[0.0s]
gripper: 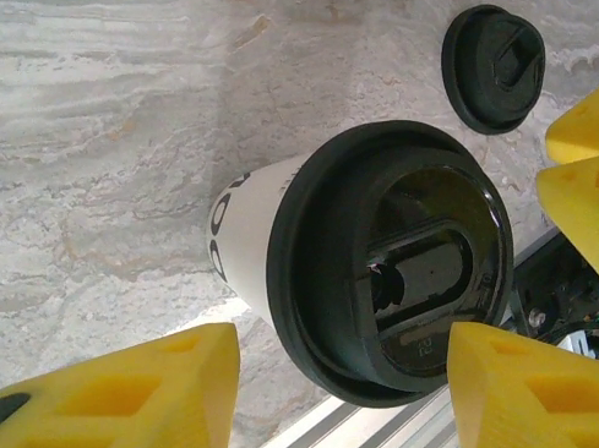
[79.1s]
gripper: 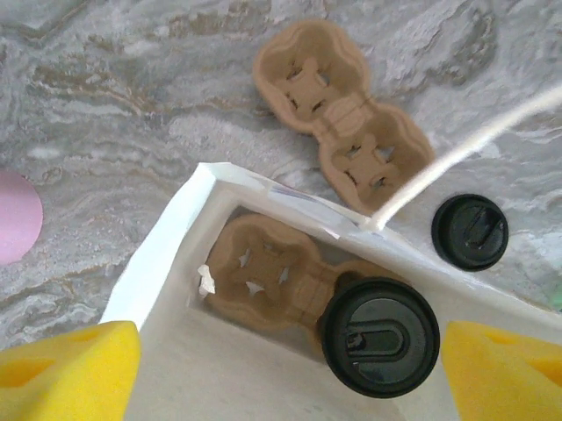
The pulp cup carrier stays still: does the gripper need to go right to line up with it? no
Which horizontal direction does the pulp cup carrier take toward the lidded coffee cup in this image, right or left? right
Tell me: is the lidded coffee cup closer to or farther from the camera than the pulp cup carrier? closer
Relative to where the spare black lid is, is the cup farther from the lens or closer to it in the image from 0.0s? closer
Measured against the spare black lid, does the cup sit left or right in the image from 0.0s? left
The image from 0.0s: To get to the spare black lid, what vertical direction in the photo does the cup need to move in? up
